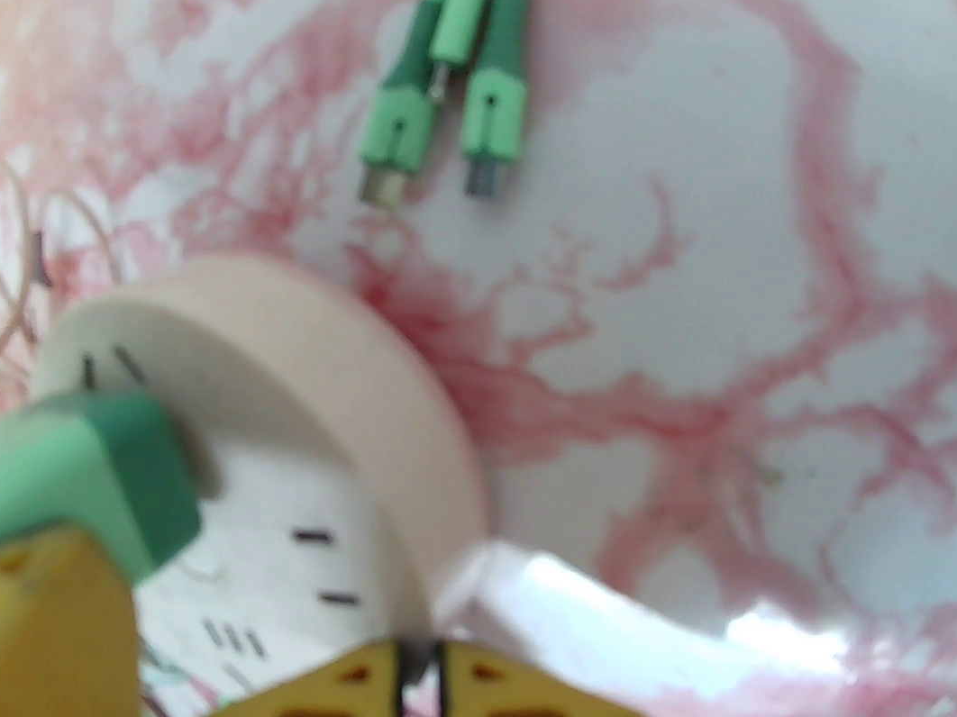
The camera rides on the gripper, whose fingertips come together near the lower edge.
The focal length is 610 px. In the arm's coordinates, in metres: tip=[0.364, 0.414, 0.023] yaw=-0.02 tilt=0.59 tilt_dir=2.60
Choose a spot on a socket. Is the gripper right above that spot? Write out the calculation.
Socket: pixel (291, 371)
Spot straight below the gripper: (507, 599)
Gap right in the picture ≈ -0.018 m
Gap up in the picture ≈ 0.051 m
Picture right, in the arm's axes = (cos(yaw), sin(yaw)) = (cos(-0.02), sin(-0.02)) = (1.000, -0.020)
Picture up, in the arm's axes = (-sin(yaw), cos(yaw)) = (0.020, 1.000)
Move = gap right × picture right + gap up × picture up = -0.018 × (1.000, -0.020) + 0.051 × (0.020, 1.000) = (-0.017, 0.051) m
New position = tip + move = (0.364, 0.414) + (-0.017, 0.051) = (0.347, 0.465) m
Distance to move = √((-0.017)² + 0.051²) = 0.054 m
Lined up (within 0.02 m)? 0.054 ≥ 0.02, so no
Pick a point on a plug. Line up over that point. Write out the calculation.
Plug: pixel (39, 478)
Spot straight below the gripper: (507, 599)
Gap right in the picture ≈ -0.034 m
Gap up in the picture ≈ 0.040 m
Picture right, in the arm's axes = (cos(yaw), sin(yaw)) = (cos(-0.02), sin(-0.02)) = (1.000, -0.020)
Picture up, in the arm's axes = (-sin(yaw), cos(yaw)) = (0.020, 1.000)
Move = gap right × picture right + gap up × picture up = -0.034 × (1.000, -0.020) + 0.040 × (0.020, 1.000) = (-0.033, 0.041) m
New position = tip + move = (0.364, 0.414) + (-0.033, 0.041) = (0.331, 0.455) m
Distance to move = √((-0.033)² + 0.041²) = 0.053 m
Lined up before moving (within 0.02 m)? 0.053 ≥ 0.02, so no
